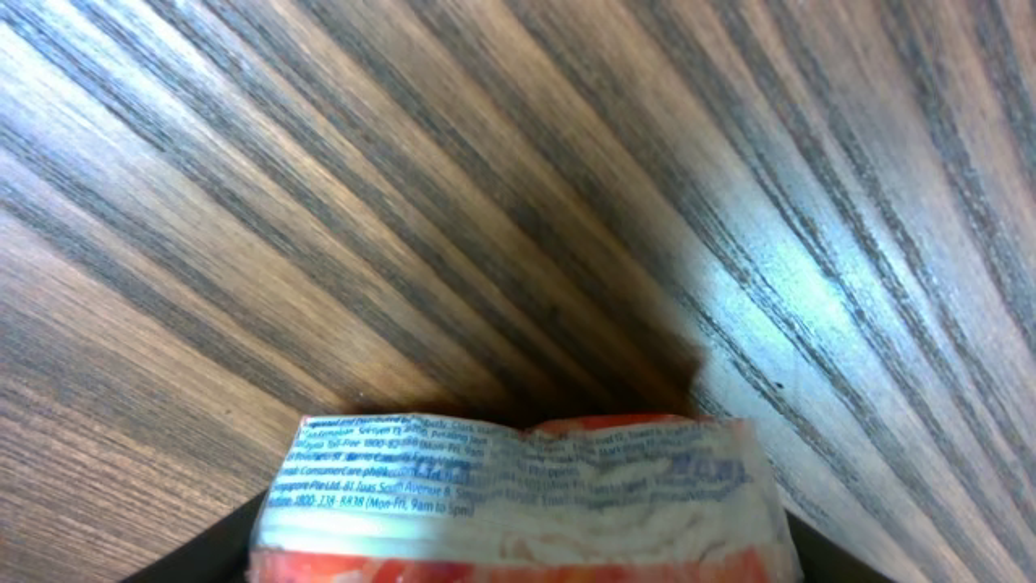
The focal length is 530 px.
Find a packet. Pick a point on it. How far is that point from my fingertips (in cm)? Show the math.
Where the fingertips would meet: pixel (512, 482), depth ≈ 9.5 cm
Packet: pixel (437, 499), depth ≈ 6.3 cm
Ahead = object depth − fingertip depth = 6.3 − 9.5 = -3.2 cm
Right of the fingertips ≈ -0.9 cm
Down from the fingertips ≈ -1.0 cm
Total distance = √(ahead² + right² + down²) = √((-3.2)² + (-0.9)² + (-1.0)²) = 3.5 cm
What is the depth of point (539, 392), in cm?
8.4
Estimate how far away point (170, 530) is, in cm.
10.4
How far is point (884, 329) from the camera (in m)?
0.08
